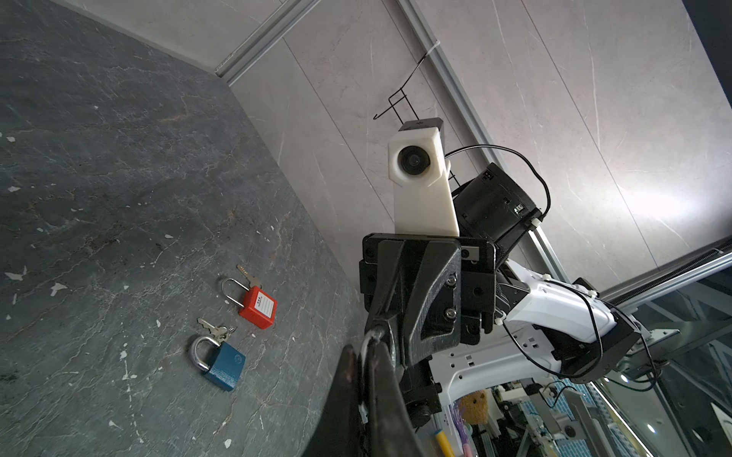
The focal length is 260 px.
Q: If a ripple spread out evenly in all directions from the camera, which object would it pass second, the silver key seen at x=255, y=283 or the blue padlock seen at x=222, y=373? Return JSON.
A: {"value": "the silver key"}
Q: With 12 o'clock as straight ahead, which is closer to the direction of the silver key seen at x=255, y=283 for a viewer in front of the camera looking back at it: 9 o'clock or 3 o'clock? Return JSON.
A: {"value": "3 o'clock"}
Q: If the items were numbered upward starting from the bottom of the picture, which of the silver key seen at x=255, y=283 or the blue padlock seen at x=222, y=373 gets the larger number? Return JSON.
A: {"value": "the silver key"}
